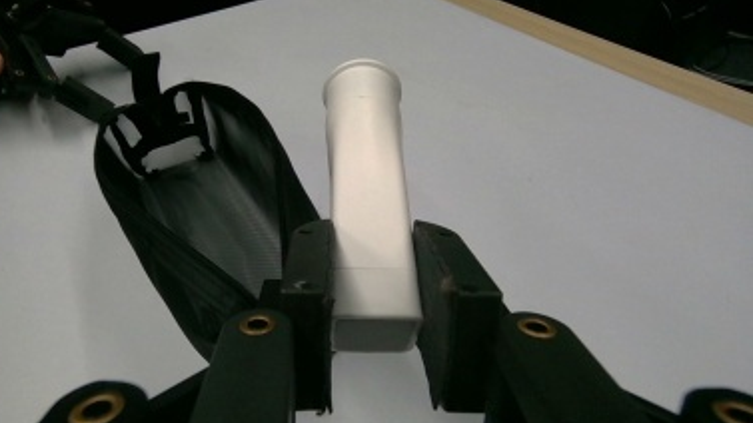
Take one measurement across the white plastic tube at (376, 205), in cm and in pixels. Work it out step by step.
Actual span ≈ 1.9 cm
Edges: (332, 207), (405, 204)
Span in pixels = √((405 − 332)² + (207 − 204)²) = 73 px
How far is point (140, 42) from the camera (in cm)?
49.4
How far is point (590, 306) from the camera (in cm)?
22.6
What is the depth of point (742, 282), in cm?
23.0
